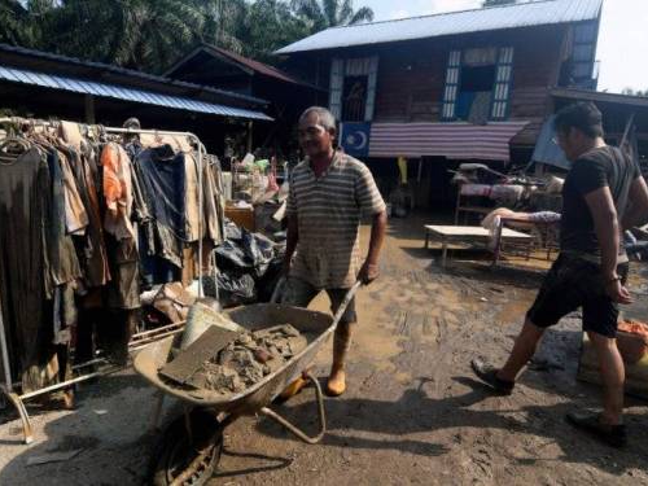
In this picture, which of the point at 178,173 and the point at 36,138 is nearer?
the point at 36,138

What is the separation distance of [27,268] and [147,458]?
1436 millimetres

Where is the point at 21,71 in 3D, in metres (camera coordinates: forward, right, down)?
(7.94, -5.82, -3.29)

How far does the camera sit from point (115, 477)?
2.36 meters

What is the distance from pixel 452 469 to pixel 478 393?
99cm

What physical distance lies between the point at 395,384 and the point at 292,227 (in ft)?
5.14

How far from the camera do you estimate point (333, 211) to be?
3.02 metres

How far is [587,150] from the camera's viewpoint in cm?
284

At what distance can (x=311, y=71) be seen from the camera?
58.3 feet

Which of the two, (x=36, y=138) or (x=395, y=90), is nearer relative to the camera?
(x=36, y=138)

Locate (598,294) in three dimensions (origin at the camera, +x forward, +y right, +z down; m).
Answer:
(2.79, 1.72, 0.33)

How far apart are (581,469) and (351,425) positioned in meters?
1.38

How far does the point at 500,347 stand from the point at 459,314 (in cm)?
99

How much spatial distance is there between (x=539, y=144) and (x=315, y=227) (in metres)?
11.4

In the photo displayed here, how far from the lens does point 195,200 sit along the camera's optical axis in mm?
3597

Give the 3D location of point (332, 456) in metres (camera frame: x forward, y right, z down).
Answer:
(2.65, 0.05, 1.32)

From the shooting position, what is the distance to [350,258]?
3.12 metres

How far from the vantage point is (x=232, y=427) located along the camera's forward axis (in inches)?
112

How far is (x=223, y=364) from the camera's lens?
91.3 inches

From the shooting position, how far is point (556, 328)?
16.1ft

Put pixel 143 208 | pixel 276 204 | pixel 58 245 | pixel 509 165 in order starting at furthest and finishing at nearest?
pixel 509 165, pixel 276 204, pixel 143 208, pixel 58 245

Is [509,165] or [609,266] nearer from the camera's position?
[609,266]

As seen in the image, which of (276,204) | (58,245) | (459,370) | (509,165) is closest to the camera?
(58,245)
